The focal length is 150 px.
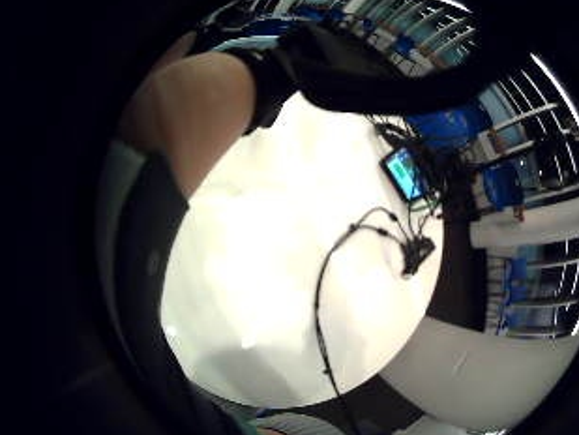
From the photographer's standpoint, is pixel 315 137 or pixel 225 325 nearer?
pixel 225 325

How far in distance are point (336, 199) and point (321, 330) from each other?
256mm

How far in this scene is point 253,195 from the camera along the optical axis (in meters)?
0.27

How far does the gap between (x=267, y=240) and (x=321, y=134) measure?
253mm

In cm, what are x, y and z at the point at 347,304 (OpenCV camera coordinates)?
(9.9, 16.8, 24.7)

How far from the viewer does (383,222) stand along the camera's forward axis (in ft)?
0.93

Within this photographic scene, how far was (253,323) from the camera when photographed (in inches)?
8.79

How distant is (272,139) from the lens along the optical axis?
29.6 centimetres

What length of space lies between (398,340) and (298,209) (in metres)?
0.39

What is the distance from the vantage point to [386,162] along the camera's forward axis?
0.916 ft

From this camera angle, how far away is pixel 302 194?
0.916 ft

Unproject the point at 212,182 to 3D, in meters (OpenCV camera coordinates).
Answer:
(-0.149, -0.062, 0.269)

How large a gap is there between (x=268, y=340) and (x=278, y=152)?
34.7 cm

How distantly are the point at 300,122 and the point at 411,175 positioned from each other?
27.8 centimetres

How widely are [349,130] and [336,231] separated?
0.840 ft

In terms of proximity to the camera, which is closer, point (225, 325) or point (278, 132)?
point (225, 325)

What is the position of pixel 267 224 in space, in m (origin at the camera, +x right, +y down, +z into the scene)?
(-0.038, 0.011, 0.262)

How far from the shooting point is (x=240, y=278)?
9.46 inches

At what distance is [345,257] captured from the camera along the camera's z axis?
0.27m

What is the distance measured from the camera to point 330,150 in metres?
0.30
